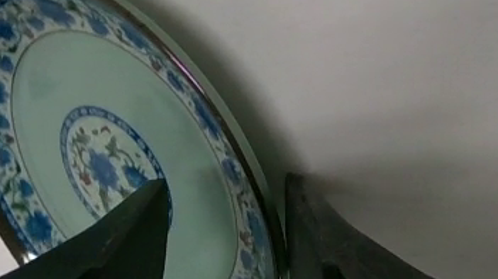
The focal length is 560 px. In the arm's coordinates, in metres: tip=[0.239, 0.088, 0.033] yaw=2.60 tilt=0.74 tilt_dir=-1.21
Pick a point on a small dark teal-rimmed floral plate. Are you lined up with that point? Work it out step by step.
Small dark teal-rimmed floral plate: at (75, 108)
Where the gripper would land, going straight down: (227, 188)
Error right in the image ≈ -0.053 m
Error up in the image ≈ 0.011 m
Image right, in the arm's axes = (cos(yaw), sin(yaw)) = (cos(2.60), sin(2.60)) = (-0.857, 0.516)
Image up, in the arm's axes = (-sin(yaw), cos(yaw)) = (-0.516, -0.857)
Move = error right * image right + error up * image up = -0.053 * (-0.857, 0.516) + 0.011 * (-0.516, -0.857) = (0.040, -0.037) m
New position = tip + move = (0.239, 0.088) + (0.040, -0.037) = (0.279, 0.051) m
Length of the move = sqrt(0.040^2 + (-0.037)^2) = 0.054 m
Lined up (within 0.02 m)? 0.054 >= 0.02, so no
